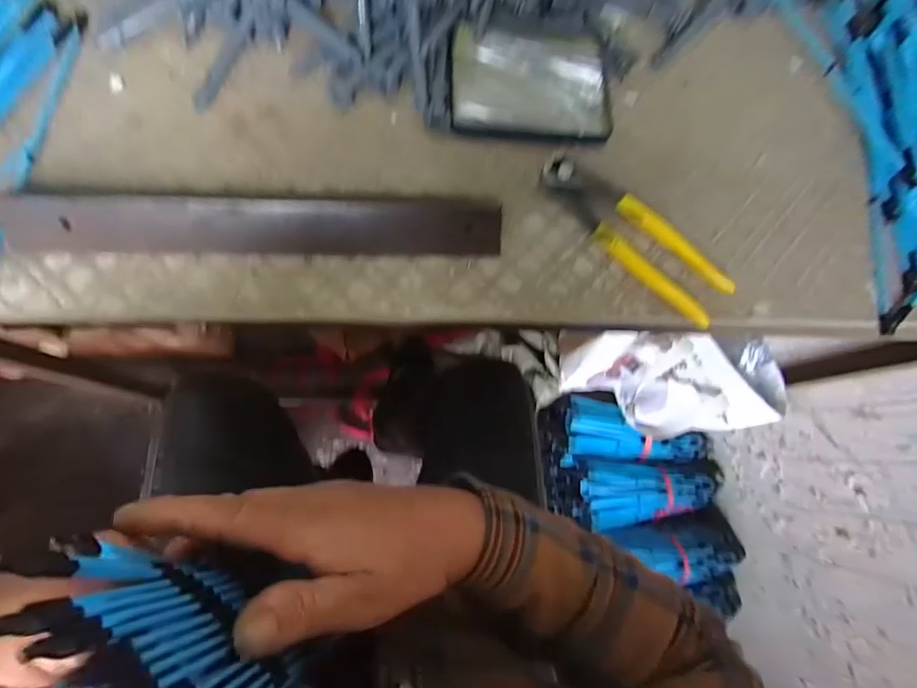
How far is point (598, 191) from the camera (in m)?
0.344
